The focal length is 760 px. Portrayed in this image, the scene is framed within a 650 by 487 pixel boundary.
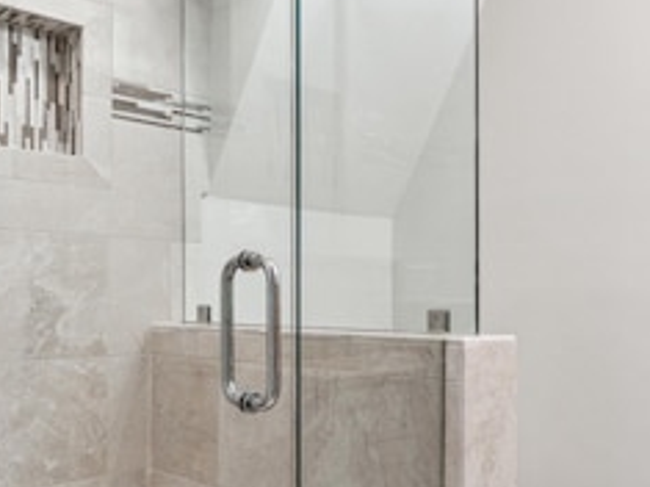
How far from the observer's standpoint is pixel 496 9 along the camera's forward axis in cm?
247

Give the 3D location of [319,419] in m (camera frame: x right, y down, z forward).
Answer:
(0.00, 0.32, 1.35)

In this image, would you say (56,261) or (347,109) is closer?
(347,109)

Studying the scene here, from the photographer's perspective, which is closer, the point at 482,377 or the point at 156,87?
the point at 482,377

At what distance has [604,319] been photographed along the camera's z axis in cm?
208

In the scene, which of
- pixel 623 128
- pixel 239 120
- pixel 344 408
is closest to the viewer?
pixel 344 408

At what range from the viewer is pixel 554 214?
2.24 m

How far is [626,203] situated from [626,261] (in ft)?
0.54

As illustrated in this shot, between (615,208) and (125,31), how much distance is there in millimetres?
1364

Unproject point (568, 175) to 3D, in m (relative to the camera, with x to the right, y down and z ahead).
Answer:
(0.74, -0.20, 2.21)

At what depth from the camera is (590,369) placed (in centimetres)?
211

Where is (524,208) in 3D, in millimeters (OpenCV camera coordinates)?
(638, -105, 2334)

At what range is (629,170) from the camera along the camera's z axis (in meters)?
2.06

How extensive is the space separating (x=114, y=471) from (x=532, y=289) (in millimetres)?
1286

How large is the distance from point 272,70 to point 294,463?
77 cm

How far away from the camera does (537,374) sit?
224 cm

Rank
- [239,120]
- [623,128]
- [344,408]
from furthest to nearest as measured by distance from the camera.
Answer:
[623,128] → [239,120] → [344,408]

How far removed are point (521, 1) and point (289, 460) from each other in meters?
1.68

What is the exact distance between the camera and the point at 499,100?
2431mm

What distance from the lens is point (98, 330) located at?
1947 mm

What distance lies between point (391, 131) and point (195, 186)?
20.5 inches

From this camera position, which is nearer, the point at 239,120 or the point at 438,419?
the point at 438,419

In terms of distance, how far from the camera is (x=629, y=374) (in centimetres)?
201
